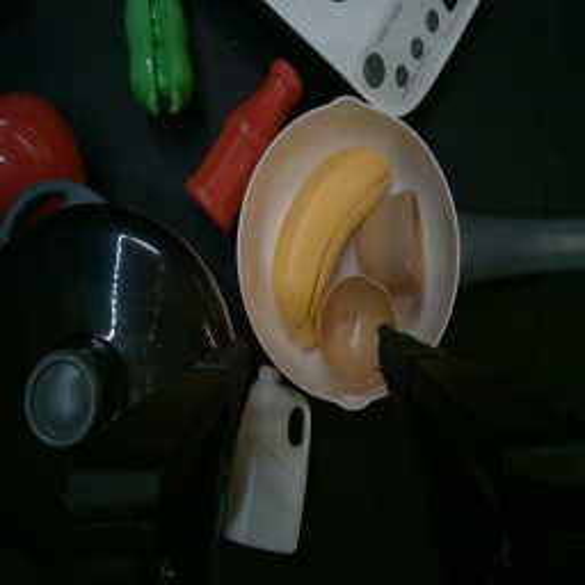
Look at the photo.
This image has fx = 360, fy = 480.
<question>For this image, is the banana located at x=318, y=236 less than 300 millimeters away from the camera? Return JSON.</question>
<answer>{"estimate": true}</answer>
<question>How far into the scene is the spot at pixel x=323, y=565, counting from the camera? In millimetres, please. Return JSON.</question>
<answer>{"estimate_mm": 208}</answer>
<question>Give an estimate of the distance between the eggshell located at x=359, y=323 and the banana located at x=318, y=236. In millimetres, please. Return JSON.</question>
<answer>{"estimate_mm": 41}</answer>
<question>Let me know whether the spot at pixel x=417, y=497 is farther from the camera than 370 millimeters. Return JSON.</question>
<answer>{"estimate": false}</answer>
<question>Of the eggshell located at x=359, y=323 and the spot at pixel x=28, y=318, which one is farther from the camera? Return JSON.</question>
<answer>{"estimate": "eggshell located at x=359, y=323"}</answer>
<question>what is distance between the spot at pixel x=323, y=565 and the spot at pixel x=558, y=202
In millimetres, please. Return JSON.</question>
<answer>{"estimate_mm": 215}</answer>
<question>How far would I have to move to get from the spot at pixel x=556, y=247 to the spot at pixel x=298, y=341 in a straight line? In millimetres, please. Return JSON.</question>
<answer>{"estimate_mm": 149}</answer>
